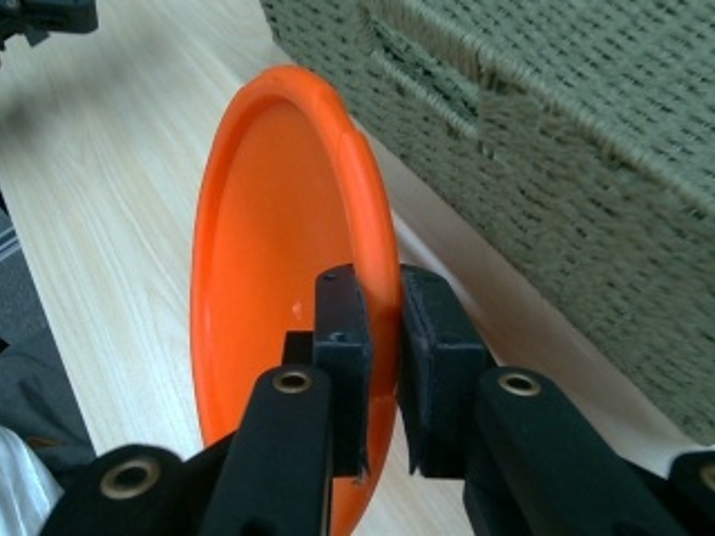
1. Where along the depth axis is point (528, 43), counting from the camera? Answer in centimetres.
33.1 cm
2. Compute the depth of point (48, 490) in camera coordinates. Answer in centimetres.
33.4 cm
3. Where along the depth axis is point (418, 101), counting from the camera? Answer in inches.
9.7 in
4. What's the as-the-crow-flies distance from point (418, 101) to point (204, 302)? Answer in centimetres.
14.9 cm
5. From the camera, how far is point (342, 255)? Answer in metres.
0.166 m
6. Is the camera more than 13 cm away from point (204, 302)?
Yes
